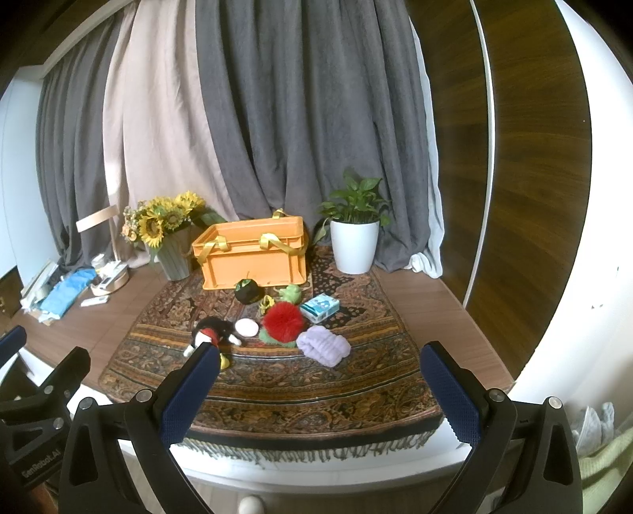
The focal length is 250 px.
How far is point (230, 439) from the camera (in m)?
0.286
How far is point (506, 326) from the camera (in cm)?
37.4
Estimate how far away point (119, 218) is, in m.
0.733
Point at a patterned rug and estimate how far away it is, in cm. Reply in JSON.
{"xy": [275, 405], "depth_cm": 34.4}
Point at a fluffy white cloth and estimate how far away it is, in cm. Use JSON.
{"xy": [317, 343], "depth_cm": 41.1}
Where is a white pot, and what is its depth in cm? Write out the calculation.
Pixel: (352, 241)
Edge pixels: (333, 247), (376, 247)
Size in the image = 376 − 333 = 43 px
Actual size ≈ 12.2 cm
Distance from the camera = focal length × actual size / size in the image = 250 × 12.2 / 43 = 70.9 cm
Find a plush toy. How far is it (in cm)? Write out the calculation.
Pixel: (284, 322)
Edge pixels: (272, 337), (295, 305)
Size in the image = √((295 − 272)² + (337 − 305)²) = 39 px
Actual size ≈ 7.7 cm
Distance from the camera = focal length × actual size / size in the image = 250 × 7.7 / 39 = 49.4 cm
